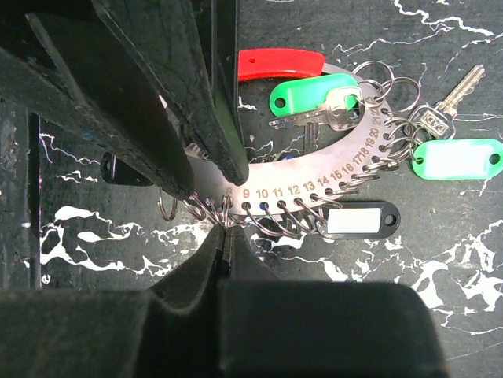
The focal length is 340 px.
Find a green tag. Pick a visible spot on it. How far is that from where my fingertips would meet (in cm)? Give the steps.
Where the fingertips would meet: at (226, 233), depth ≈ 14.9 cm
Green tag: at (455, 159), depth ≈ 18.1 cm
Ahead = object depth - fingertip depth = 18.1 - 14.9 = 3.2 cm
Right of the fingertips ≈ 12.1 cm
Down from the fingertips ≈ -3.5 cm
Distance = √(ahead² + right² + down²) = √(3.2² + 12.1² + (-3.5)²) = 13.0 cm
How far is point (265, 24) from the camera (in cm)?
19.7
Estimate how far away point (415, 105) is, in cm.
18.9
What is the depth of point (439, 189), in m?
0.19
